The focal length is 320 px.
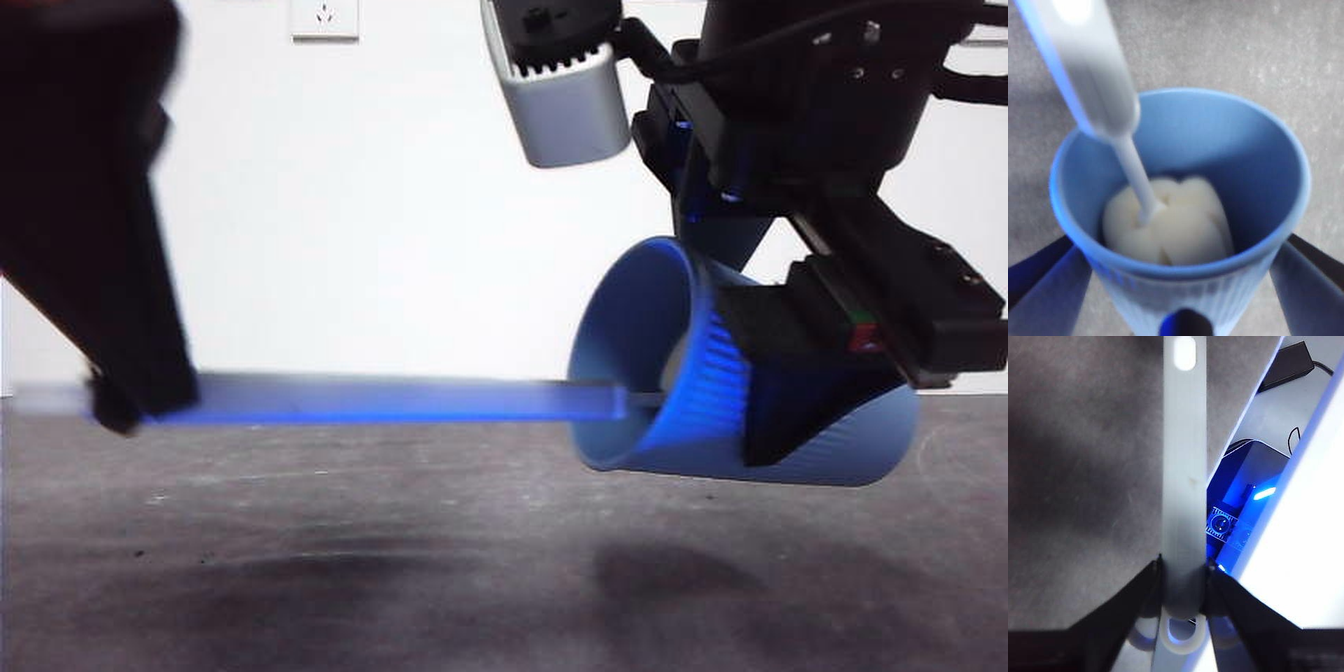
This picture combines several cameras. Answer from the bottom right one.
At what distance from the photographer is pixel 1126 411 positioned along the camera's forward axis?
0.217 meters

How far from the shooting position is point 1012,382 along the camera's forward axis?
0.211m

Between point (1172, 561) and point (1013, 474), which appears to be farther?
point (1013, 474)

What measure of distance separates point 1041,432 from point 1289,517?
0.177m

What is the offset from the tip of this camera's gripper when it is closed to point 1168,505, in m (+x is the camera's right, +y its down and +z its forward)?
(-0.006, -0.027, -0.014)

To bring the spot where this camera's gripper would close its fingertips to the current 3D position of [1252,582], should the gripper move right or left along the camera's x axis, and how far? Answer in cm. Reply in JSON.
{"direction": "right", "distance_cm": 5.0}

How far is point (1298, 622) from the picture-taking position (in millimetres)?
222

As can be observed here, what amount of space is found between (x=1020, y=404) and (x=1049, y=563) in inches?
4.12

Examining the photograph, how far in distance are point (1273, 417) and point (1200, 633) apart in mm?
1023

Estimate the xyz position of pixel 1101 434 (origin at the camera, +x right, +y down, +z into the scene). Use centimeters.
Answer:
(-5.0, -4.6, 21.5)

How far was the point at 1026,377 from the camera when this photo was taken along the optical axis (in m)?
0.212

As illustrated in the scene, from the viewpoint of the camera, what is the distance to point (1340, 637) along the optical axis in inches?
2.16

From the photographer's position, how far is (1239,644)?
0.269ft

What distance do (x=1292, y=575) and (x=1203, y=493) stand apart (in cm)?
13.6

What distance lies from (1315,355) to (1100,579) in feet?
3.692

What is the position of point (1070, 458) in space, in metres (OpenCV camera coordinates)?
(-0.070, -0.030, 0.212)

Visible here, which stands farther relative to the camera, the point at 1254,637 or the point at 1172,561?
the point at 1172,561

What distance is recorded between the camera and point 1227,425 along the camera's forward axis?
22.4 centimetres

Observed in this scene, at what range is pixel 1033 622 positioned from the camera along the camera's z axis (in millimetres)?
207

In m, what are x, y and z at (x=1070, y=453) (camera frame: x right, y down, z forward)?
(-0.070, -0.034, 0.213)

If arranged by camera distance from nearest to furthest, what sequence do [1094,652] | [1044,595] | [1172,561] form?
1. [1094,652]
2. [1172,561]
3. [1044,595]

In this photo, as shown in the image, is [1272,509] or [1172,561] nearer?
[1172,561]

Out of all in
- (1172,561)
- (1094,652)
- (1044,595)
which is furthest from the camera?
(1044,595)

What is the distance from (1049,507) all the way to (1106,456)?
0.050 m

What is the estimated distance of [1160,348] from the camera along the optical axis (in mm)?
221

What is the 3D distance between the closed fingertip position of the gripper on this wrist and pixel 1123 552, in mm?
90

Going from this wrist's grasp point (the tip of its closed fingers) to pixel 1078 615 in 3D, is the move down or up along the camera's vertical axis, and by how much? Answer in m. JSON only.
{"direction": "down", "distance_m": 0.046}
